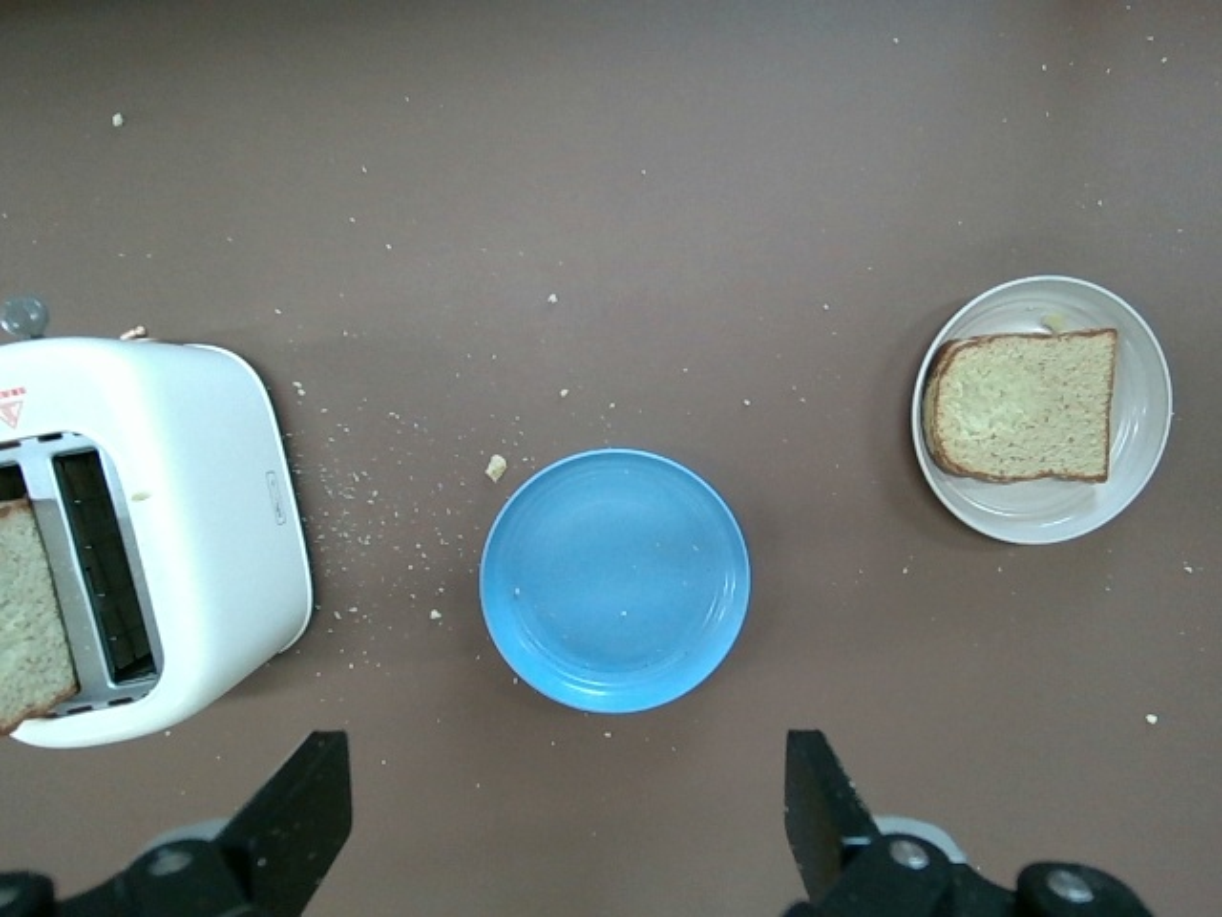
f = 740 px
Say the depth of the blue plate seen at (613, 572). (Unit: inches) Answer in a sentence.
The blue plate seen at (613, 572) sits about 22.0 in away.

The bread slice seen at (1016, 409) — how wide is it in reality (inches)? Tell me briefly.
5.6 in, roughly.

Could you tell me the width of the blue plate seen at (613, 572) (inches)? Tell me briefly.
Around 7.8 in, I'd say.

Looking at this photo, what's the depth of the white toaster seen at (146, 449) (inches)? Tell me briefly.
Roughly 15.2 in.

